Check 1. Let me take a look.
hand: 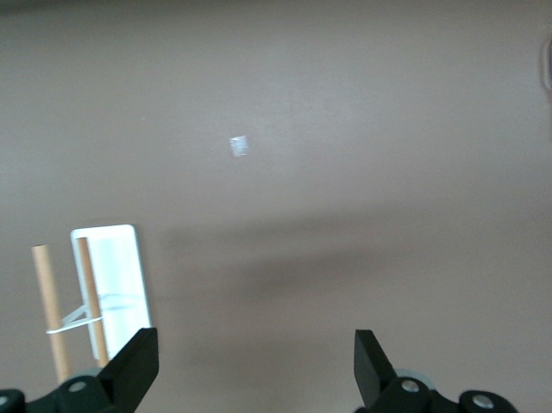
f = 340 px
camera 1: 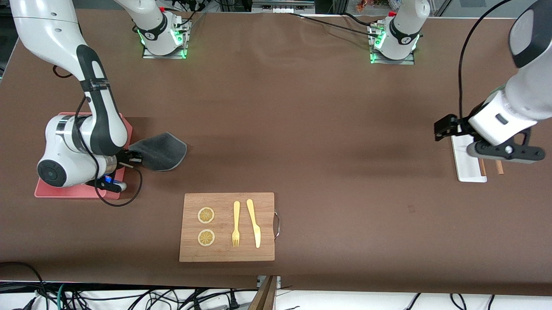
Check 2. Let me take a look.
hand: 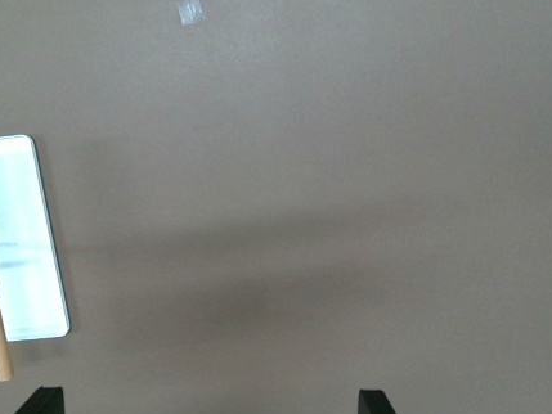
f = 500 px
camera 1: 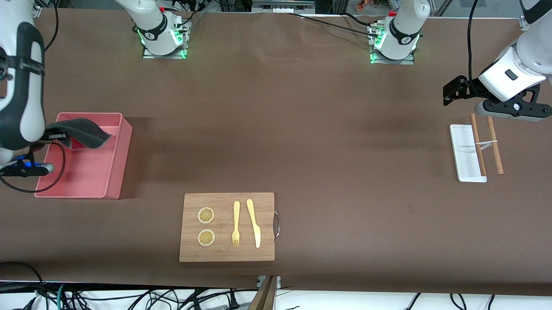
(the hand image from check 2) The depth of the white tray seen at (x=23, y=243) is 21.6 inches.
